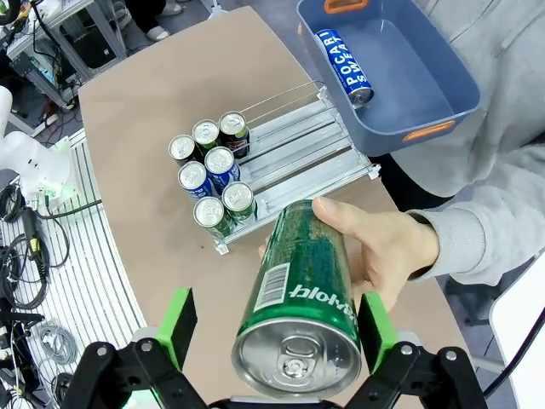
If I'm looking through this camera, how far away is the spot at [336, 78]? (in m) 0.372
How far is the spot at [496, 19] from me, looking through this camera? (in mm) 278
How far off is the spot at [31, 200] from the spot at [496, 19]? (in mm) 1196
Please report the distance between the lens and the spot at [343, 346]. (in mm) 105
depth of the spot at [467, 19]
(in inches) 12.8
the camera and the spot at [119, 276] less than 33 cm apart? Nope
